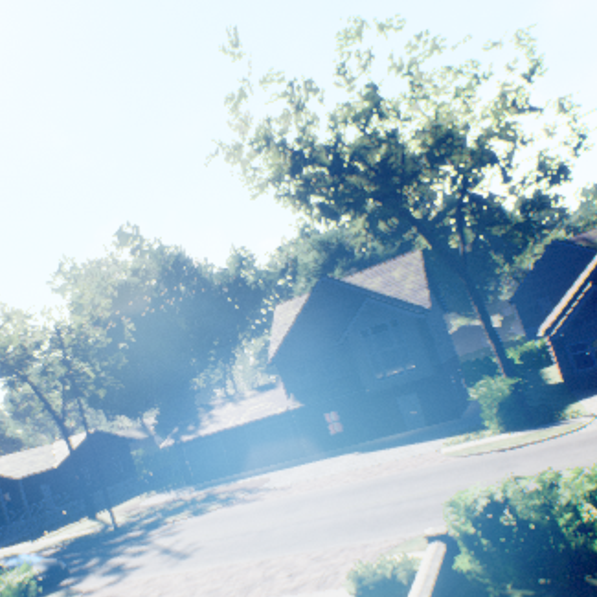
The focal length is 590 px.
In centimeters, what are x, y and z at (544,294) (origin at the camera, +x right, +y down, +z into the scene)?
(2406, 19, 6561)

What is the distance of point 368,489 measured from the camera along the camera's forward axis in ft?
76.5

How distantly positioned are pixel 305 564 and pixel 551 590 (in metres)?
6.60

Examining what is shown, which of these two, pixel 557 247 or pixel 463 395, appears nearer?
pixel 463 395

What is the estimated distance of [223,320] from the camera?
75.2m

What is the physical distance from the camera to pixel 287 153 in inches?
1127

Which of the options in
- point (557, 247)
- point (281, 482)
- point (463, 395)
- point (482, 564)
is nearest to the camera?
point (482, 564)

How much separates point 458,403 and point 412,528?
23423mm

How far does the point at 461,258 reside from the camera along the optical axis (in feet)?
98.4

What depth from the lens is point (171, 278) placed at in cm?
6933

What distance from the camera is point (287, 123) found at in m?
27.4

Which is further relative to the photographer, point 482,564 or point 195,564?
point 195,564

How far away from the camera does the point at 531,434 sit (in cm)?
2519

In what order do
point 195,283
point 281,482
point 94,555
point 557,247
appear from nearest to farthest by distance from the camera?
point 94,555
point 281,482
point 557,247
point 195,283

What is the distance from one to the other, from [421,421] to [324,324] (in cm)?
873

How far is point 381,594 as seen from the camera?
39.2 feet

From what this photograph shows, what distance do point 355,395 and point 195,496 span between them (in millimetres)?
12355

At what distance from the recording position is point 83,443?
5063 centimetres

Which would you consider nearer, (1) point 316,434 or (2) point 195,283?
(1) point 316,434

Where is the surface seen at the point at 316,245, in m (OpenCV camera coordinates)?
(1.72, -6.51, 79.66)

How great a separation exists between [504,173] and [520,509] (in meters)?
23.1

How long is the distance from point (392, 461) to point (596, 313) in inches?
565

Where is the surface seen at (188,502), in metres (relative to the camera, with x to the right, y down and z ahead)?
(-6.76, 12.49, 34.11)
